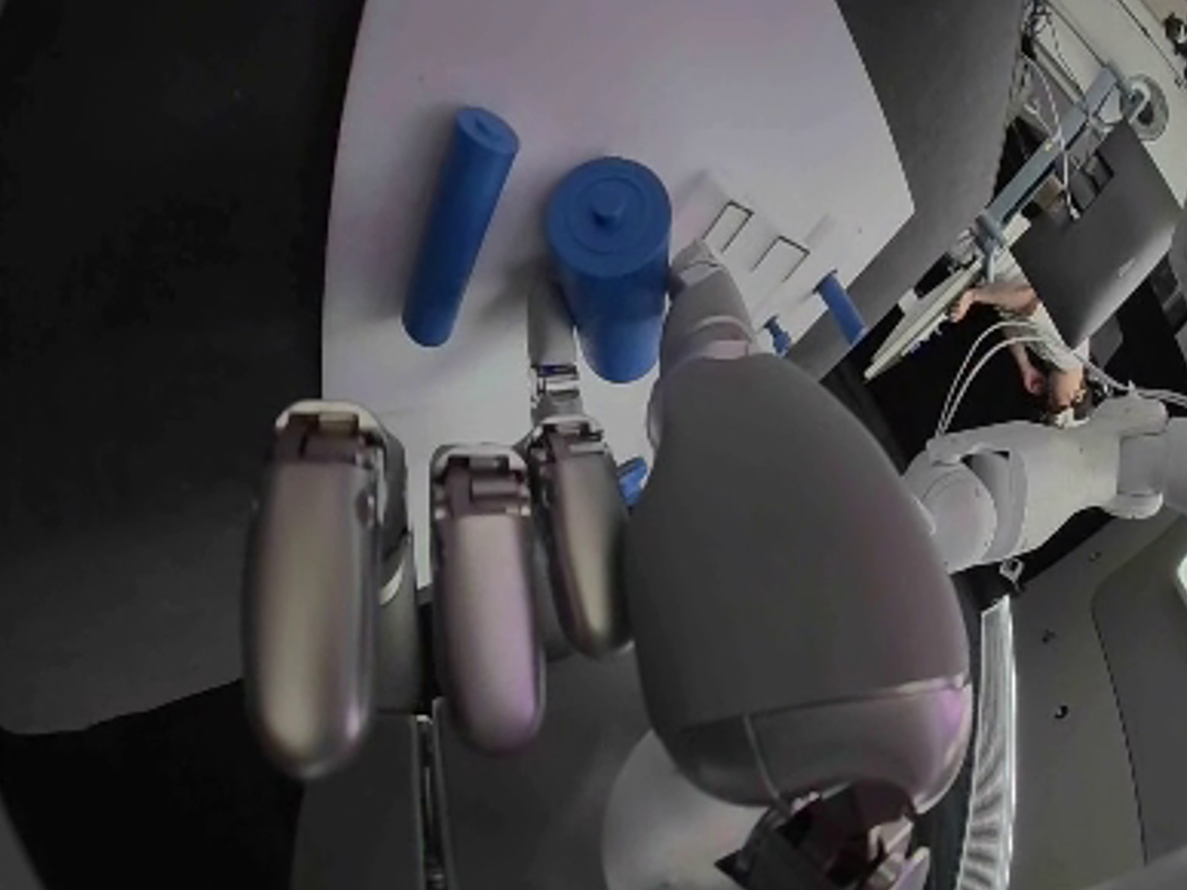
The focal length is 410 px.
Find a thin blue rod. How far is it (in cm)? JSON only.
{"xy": [455, 219], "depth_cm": 7.8}
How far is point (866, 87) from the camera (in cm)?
14.4
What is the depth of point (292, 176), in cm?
6.5
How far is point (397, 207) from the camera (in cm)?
8.2
